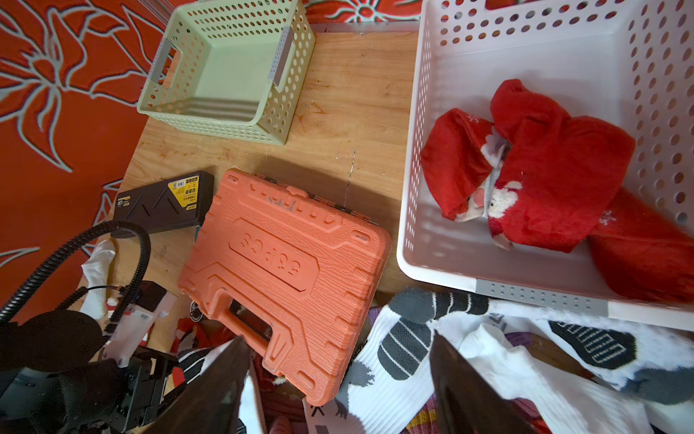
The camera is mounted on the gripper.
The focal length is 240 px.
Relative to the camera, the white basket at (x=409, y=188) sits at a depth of 9.5 inches.
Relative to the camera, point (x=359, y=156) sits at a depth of 14.0 inches.
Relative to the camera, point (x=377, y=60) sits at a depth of 14.9 inches.
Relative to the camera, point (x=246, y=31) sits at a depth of 18.3 inches.
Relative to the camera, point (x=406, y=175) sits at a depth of 9.3 inches.
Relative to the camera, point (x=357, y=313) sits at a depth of 10.1 inches.
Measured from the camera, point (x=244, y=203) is 13.4 inches away.
